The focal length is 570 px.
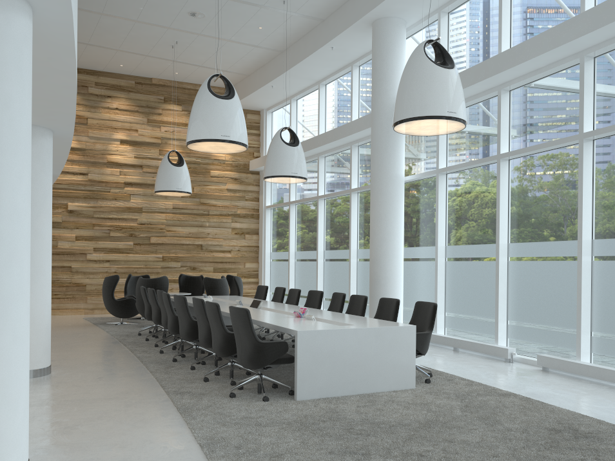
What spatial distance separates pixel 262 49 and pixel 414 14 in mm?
4629

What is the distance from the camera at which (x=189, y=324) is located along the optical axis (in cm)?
800

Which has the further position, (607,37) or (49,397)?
(607,37)

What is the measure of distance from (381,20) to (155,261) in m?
9.18

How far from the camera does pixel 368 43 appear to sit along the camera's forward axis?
40.7ft

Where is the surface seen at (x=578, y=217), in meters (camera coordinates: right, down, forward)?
(3.59, -0.17, 7.56)

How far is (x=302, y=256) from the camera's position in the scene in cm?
1570

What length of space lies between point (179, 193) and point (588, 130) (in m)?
9.09

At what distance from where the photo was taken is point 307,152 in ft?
48.2

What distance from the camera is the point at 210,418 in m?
5.12

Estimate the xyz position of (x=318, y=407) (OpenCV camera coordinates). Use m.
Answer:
(0.11, 1.75, 5.55)

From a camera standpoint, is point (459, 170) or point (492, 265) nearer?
point (492, 265)

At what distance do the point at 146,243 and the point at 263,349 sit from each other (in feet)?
37.0

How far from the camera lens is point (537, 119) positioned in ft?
28.1

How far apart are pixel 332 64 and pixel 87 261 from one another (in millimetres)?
8350

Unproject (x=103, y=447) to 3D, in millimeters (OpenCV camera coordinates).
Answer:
(-1568, 1671, 4316)

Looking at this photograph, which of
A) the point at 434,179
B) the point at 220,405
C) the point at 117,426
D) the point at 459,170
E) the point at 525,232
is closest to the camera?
the point at 117,426

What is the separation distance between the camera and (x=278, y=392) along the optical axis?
622 centimetres

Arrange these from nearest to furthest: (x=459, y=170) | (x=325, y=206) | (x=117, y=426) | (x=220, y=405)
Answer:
(x=117, y=426) < (x=220, y=405) < (x=459, y=170) < (x=325, y=206)

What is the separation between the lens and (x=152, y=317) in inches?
408

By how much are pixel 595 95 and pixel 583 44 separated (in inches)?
27.1

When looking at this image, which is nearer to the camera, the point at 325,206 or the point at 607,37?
the point at 607,37

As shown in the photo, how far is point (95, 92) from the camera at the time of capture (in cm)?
1598
